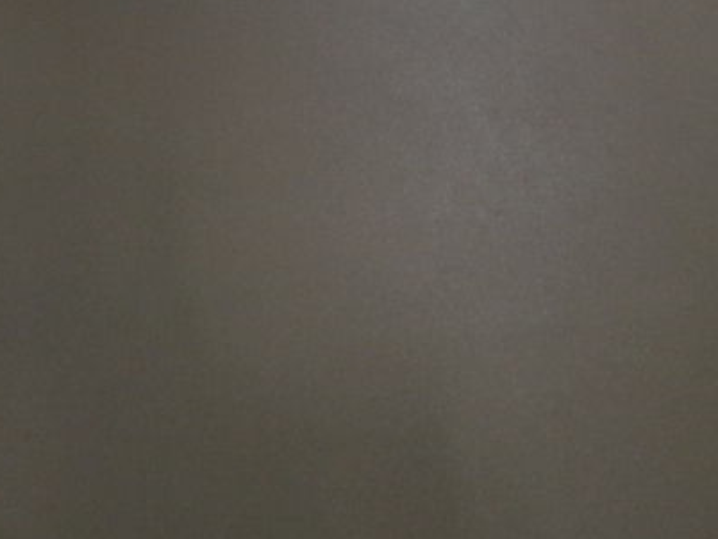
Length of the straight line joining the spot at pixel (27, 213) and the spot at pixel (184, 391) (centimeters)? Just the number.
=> 9.9
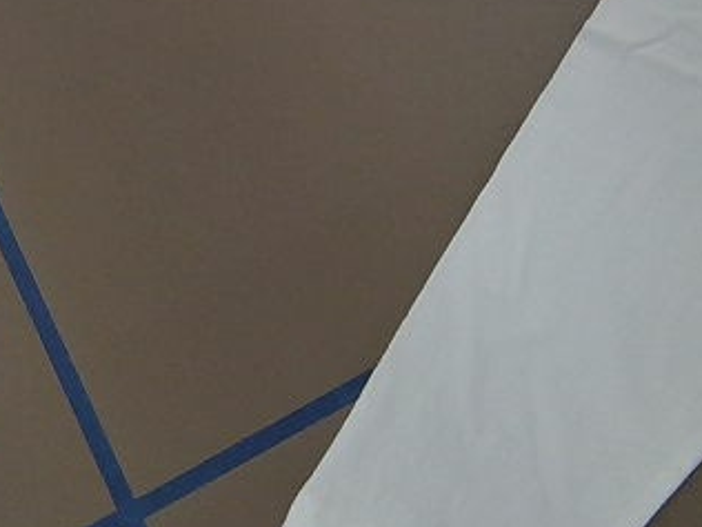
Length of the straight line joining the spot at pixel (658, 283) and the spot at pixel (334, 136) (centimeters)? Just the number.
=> 17.5
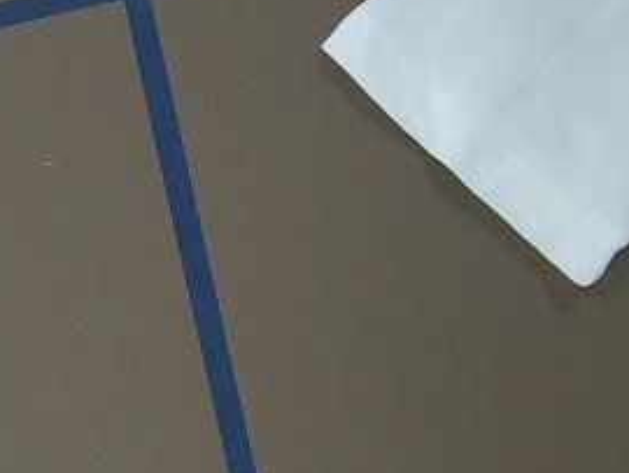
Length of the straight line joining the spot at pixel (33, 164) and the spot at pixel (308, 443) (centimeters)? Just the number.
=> 14.5
